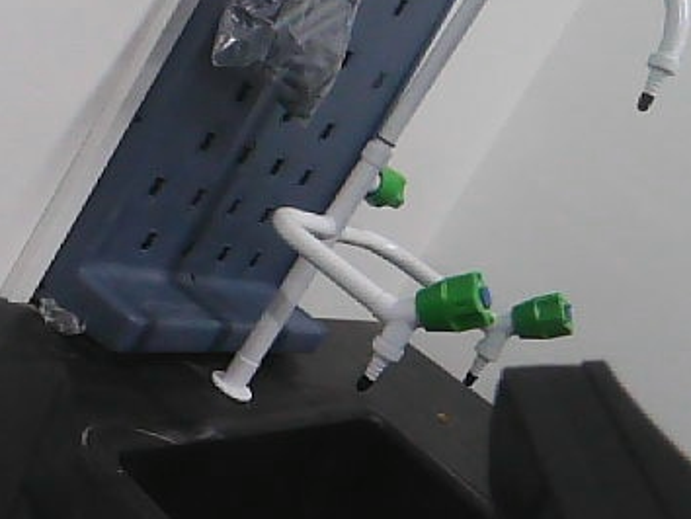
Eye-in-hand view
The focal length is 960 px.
depth reading for the point at (303, 391)	104.3 cm
far object the point at (490, 203) vs the point at (162, 221)	The point at (490, 203)
distant one of the point at (666, 317), the point at (338, 104)	The point at (666, 317)
